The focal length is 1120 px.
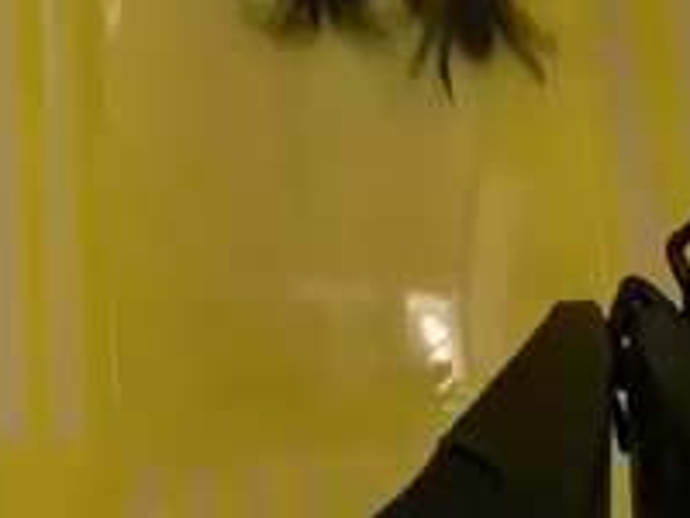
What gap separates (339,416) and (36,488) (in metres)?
0.06

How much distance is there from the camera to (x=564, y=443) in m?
0.08

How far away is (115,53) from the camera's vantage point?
0.633 ft

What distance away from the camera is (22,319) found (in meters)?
0.15

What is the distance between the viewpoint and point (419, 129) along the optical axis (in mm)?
197

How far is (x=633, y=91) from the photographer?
0.616 feet

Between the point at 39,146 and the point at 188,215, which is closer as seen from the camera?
the point at 39,146

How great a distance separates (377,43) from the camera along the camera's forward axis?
199 mm

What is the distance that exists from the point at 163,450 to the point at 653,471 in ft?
0.35

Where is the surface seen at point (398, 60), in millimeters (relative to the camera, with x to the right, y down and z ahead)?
(10, -35, 198)

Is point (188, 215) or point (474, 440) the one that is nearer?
point (474, 440)

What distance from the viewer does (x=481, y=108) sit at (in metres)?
0.20

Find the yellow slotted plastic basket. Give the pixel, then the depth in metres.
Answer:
(25, 322), 0.155 metres

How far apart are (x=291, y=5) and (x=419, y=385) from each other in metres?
0.07

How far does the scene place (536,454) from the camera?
7.4 centimetres

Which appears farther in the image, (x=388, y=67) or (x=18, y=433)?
(x=388, y=67)

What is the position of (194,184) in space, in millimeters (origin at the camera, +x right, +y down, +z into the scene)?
(-24, -13, 191)

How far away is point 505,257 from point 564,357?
10.3cm
